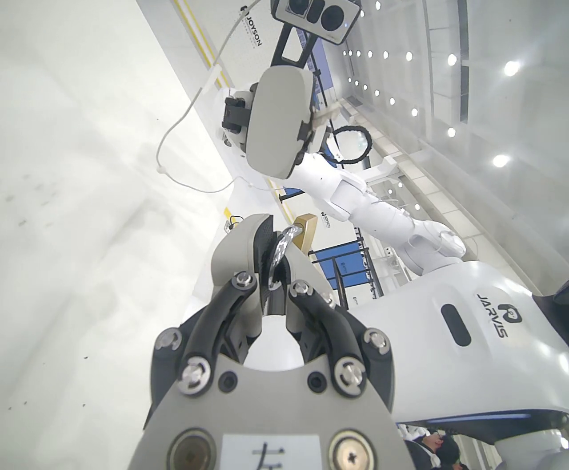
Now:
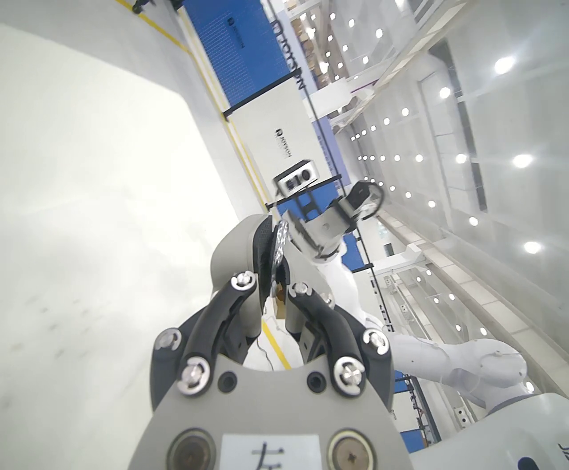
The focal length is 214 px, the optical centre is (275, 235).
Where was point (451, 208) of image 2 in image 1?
[432, 117]
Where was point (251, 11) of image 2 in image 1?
out of view
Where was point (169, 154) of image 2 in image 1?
[100, 23]
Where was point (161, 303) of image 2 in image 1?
[120, 189]
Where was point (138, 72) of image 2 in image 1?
out of view
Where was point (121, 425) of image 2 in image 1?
[101, 287]
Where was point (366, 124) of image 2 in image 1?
hidden
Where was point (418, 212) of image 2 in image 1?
[399, 121]
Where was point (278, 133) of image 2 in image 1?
[244, 12]
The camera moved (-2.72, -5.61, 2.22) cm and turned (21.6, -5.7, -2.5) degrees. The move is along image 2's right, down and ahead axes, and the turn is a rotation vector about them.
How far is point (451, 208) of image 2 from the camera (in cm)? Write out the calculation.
Same point in image 1: (432, 117)
Lens distortion: too large to triangulate
Estimated depth ~ 501.4 cm
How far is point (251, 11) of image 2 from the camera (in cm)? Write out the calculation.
Same point in image 1: out of view, so can't triangulate
Estimated depth ~ 221.0 cm
